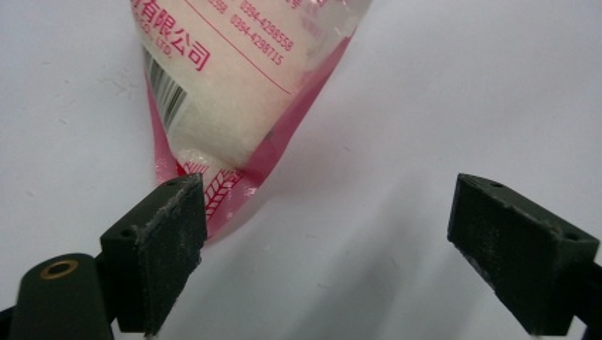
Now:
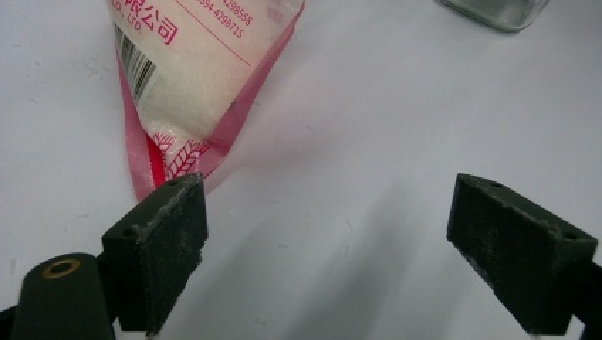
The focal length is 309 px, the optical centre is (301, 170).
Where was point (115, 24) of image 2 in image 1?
[144, 47]
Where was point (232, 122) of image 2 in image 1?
[267, 152]
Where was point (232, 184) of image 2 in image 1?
[265, 214]
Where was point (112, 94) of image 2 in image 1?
[141, 113]
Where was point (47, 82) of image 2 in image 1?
[76, 102]
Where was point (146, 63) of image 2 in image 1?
[177, 89]
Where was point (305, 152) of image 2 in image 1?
[343, 177]
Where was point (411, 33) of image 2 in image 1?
[455, 36]
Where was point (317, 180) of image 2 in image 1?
[356, 209]
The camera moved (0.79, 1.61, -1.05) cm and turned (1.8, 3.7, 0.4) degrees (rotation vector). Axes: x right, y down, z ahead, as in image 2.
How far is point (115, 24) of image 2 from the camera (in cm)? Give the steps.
In image 1: (144, 47)
Lens distortion: small
Without the rotation = (144, 47) rotated by (-1.8, -3.7, -0.4) degrees = (119, 55)
Disparity in y = 55 - 24 = 31 px
Pixels from centre = 55 - 170 = -115 px
Depth = (focal length * move down - pixels from centre * move ahead) / disparity = (309 * 1.61 - (-115) * (-1.05)) / 31 = (497.49 - 120.75) / 31 = 376.74 / 31 = 12.2 cm
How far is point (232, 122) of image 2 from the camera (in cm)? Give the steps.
In image 1: (267, 152)
Lens distortion: small
Without the rotation = (267, 152) rotated by (-1.8, -3.7, -0.4) degrees = (247, 162)
Disparity in y = 162 - 122 = 40 px
Pixels from centre = 162 - 170 = -8 px
Depth = (focal length * move down - pixels from centre * move ahead) / disparity = (309 * 1.61 - (-8) * (-1.05)) / 40 = (497.49 - 8.4) / 40 = 489.09 / 40 = 12.2 cm
